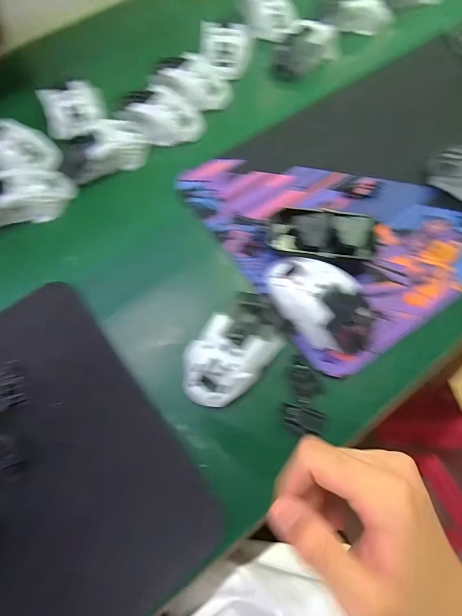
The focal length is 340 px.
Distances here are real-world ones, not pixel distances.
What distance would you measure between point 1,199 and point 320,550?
0.44m

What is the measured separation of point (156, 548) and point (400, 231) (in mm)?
422

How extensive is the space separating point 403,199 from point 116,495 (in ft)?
1.45

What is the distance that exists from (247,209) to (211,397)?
21.5 centimetres

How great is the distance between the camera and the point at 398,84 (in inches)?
19.97

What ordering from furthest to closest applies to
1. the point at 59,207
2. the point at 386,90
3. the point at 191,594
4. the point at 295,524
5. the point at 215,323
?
the point at 386,90, the point at 59,207, the point at 191,594, the point at 215,323, the point at 295,524

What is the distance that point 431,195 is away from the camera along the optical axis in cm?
39.8

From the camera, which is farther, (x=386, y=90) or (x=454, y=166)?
(x=386, y=90)

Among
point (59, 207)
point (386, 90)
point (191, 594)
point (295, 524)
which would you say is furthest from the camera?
point (386, 90)

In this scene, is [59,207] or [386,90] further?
[386,90]

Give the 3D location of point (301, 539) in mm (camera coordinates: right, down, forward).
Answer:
(35, 116, 171)

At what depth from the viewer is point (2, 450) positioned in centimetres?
30.8

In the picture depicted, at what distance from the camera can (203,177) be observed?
41.2cm

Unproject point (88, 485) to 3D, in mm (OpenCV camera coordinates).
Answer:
(-132, 164, 318)

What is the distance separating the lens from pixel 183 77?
449 millimetres

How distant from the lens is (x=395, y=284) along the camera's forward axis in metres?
0.36

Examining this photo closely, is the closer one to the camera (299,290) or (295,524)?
(295,524)

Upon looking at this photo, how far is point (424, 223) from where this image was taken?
38.7 cm

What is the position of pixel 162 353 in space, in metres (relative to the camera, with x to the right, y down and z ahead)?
(-0.077, 0.050, 0.383)

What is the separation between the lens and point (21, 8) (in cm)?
54.9

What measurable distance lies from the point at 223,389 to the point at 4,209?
0.32 metres

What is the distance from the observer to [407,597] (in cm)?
16.7

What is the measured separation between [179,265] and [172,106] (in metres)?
0.21
